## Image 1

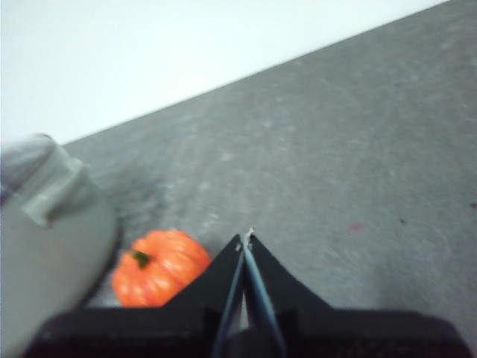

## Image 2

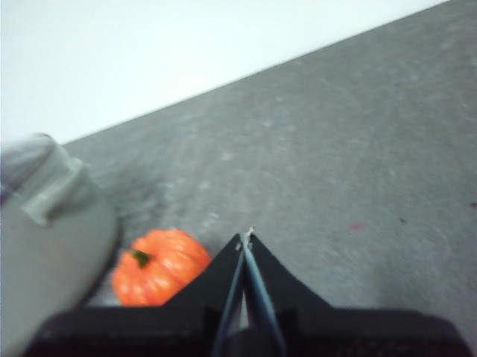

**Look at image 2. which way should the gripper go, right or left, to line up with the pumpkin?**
left

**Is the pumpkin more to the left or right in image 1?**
left

